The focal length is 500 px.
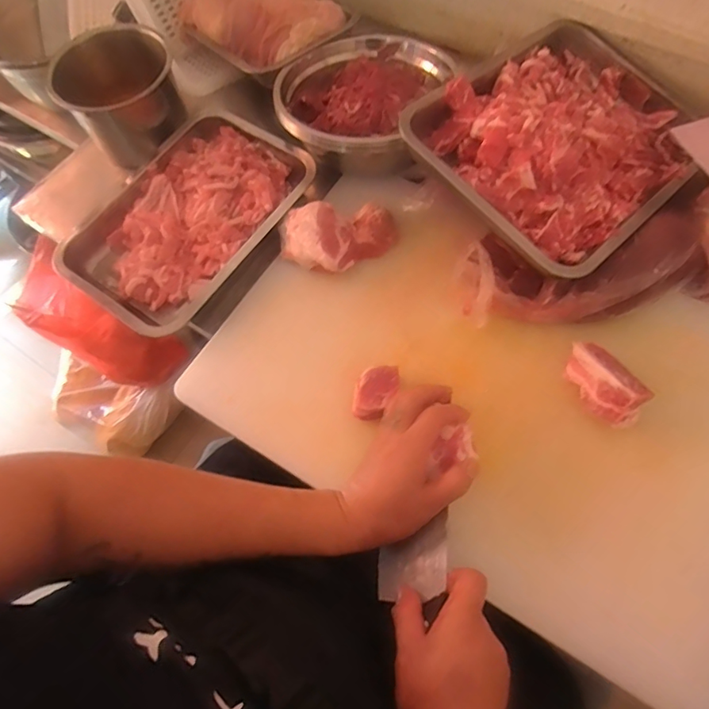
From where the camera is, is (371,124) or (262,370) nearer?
(262,370)

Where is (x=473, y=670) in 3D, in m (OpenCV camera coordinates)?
(0.084, 0.221, 0.351)

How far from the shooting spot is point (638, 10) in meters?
0.62

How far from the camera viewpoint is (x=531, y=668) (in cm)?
64.5

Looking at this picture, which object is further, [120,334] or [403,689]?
[120,334]

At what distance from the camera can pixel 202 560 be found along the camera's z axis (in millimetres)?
380

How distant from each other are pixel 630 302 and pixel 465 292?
0.18m

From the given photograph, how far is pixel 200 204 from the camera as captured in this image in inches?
25.19

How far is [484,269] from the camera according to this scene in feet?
1.79

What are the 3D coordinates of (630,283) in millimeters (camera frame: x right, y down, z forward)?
(291, -75, 529)

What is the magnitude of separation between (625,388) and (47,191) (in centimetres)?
77.5

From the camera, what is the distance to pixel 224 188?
2.126 feet

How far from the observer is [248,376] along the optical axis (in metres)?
0.54

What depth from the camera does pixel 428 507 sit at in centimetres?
43.2

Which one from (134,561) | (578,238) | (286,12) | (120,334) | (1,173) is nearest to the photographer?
(134,561)

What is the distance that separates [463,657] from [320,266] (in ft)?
1.36

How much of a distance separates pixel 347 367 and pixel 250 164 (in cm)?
31.5

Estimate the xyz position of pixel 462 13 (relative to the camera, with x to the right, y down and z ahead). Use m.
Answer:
(0.162, -0.511, 0.753)

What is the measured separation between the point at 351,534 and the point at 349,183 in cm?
46.1

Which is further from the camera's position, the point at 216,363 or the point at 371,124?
the point at 371,124

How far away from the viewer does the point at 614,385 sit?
0.49m

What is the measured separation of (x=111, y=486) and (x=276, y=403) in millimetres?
209

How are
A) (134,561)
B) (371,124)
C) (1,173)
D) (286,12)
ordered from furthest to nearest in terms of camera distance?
(1,173) > (286,12) > (371,124) > (134,561)
